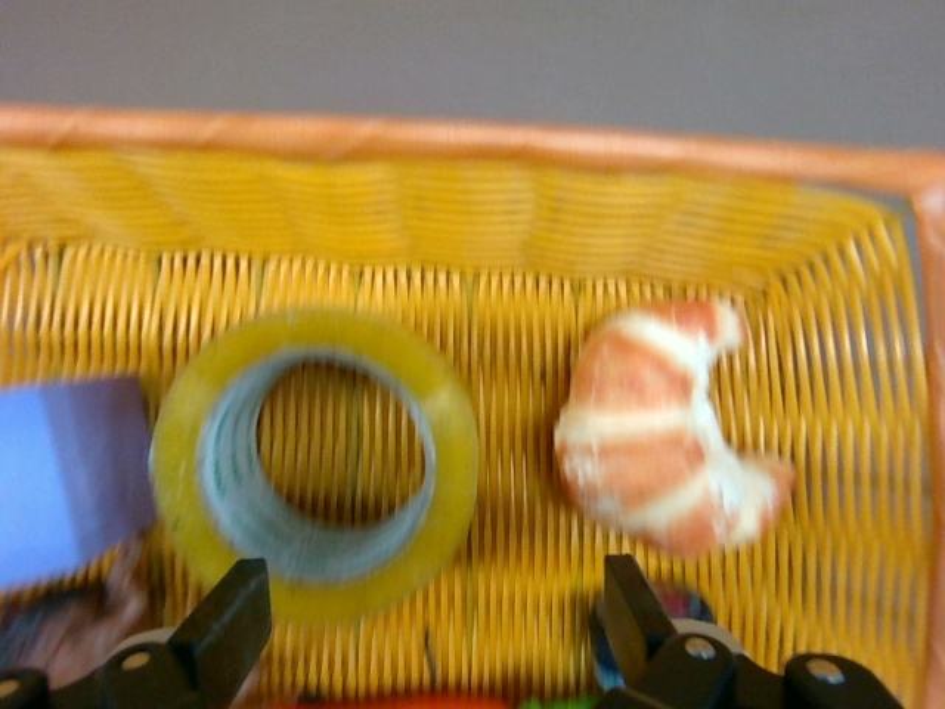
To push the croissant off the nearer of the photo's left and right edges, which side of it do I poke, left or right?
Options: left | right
left
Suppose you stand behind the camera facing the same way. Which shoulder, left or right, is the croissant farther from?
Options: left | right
left
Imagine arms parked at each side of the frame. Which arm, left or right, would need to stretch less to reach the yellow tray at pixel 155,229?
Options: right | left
left
